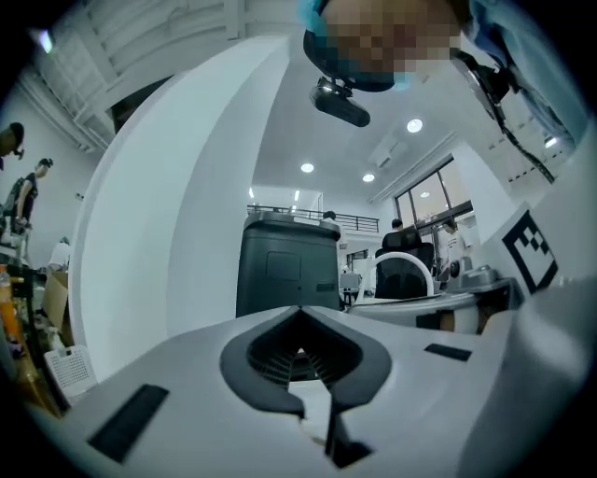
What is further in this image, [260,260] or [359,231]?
[359,231]

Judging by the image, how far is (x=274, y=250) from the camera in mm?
608

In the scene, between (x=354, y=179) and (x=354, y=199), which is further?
(x=354, y=199)

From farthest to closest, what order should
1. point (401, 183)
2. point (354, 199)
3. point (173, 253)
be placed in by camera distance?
1. point (354, 199)
2. point (401, 183)
3. point (173, 253)

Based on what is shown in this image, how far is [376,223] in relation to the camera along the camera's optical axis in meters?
6.404

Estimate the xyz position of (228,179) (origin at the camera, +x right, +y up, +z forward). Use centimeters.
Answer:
(-11.7, 9.8, 20.8)

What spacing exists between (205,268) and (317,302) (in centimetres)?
56.4

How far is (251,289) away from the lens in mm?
548

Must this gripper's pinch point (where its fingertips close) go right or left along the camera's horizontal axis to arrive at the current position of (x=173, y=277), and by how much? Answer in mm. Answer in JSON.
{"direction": "left", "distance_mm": 123}

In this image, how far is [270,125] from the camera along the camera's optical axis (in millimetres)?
3730

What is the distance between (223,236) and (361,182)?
6822 millimetres

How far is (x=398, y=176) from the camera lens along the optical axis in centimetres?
484.1

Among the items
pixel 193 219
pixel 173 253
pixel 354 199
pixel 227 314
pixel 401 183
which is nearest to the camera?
pixel 173 253

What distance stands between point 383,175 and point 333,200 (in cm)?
252.0

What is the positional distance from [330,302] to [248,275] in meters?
0.410

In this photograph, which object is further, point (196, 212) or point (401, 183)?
point (401, 183)

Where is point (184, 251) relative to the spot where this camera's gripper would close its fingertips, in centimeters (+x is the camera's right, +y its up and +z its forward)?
(-12.3, 4.0, 0.8)

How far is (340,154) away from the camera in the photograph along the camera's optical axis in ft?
15.246

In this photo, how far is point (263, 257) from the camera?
1.936 feet

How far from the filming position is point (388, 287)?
100.1 cm

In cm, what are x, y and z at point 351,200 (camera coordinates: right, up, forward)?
(254.3, 187.8, 648.4)

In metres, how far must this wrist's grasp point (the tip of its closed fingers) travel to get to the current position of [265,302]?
0.505

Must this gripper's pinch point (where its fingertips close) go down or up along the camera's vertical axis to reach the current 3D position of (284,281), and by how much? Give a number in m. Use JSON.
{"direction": "down", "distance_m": 0.131}

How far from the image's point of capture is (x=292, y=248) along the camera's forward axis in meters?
0.635

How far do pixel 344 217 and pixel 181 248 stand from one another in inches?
260.40

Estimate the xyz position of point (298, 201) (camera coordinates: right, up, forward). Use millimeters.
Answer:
(-1, 1728, 6322)

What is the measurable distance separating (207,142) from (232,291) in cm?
27.9
